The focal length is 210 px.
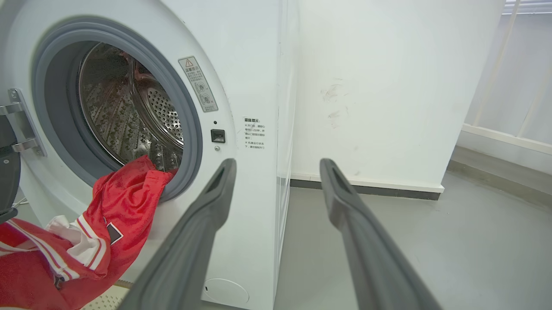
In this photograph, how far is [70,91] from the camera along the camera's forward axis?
43.4cm

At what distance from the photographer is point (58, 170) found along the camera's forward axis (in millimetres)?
448

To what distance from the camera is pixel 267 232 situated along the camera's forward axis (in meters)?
0.40

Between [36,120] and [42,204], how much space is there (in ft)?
0.70

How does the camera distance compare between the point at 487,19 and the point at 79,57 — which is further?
the point at 487,19

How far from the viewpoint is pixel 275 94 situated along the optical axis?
0.939 feet

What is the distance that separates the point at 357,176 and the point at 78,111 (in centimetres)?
98.7

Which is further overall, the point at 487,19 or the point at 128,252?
the point at 487,19

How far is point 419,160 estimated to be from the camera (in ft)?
2.98

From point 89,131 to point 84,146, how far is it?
0.04m

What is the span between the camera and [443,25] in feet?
2.32

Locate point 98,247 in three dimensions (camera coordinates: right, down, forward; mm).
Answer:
(-277, 151, 324)

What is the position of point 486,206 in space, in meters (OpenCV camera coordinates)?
(0.962, 0.248, 0.927)

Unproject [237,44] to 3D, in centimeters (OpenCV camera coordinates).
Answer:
(-4.6, -13.5, 26.7)

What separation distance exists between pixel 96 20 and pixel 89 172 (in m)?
0.30

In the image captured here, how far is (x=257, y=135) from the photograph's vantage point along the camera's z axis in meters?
0.32

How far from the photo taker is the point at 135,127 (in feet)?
2.44

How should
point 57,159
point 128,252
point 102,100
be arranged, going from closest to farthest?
point 128,252 → point 57,159 → point 102,100

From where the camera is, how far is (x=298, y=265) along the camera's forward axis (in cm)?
66.9

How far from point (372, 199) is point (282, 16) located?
0.92 m

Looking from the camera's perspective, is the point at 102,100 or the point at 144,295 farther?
the point at 102,100

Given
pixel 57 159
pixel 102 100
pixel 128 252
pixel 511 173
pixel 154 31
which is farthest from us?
pixel 511 173

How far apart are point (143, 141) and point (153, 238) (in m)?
0.42
